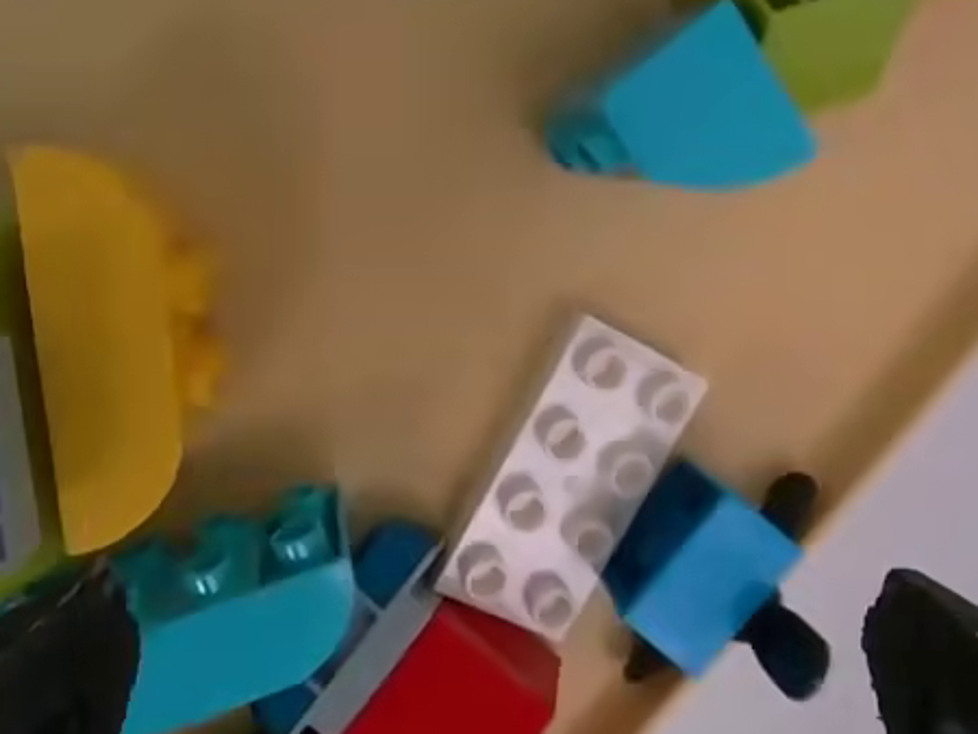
Side offset from my fingertips to the white block at (570,476), in centimeters?
right: 1.5 centimeters
Distance the end effector must still advance to come level with the white block at (570,476), in centimeters?
around 7.1 centimeters
How far should the end effector advance along its axis to be level with the curved yellow block at (107,344), in centimeters?
around 4.4 centimeters
How far must the end effector travel sideways and vertically to aim directly at the curved yellow block at (107,344), in centimeters?
left: 5.9 centimeters; up: 1.1 centimeters
